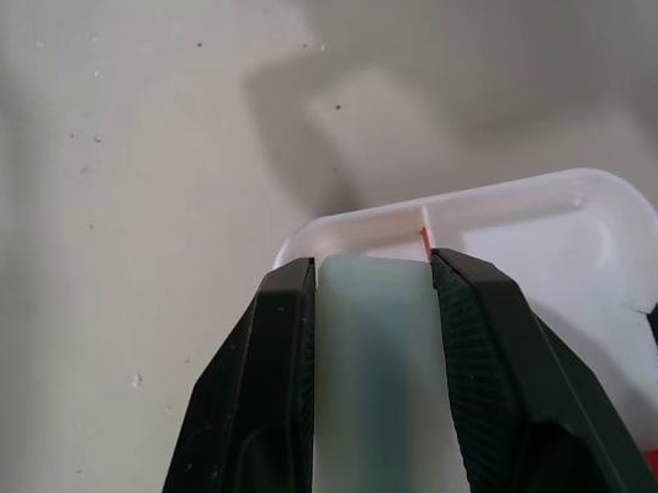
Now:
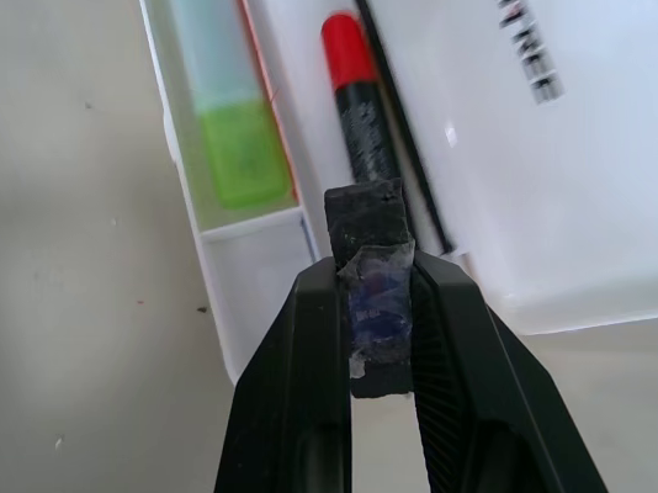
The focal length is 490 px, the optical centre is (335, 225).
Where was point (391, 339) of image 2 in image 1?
moved
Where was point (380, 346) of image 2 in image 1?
moved
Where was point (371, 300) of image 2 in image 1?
moved
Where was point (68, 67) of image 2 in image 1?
hidden
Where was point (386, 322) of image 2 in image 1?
moved
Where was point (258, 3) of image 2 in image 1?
hidden
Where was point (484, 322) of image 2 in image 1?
on the gripper
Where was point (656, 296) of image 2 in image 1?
out of view
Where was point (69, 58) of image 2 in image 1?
hidden
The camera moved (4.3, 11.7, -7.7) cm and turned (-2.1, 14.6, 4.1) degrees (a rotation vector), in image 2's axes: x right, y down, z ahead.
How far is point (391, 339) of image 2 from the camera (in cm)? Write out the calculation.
In image 1: it moved, so can't triangulate
Depth ≈ 8.9 cm
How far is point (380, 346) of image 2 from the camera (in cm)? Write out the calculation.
In image 1: it moved, so can't triangulate
Depth ≈ 9.0 cm
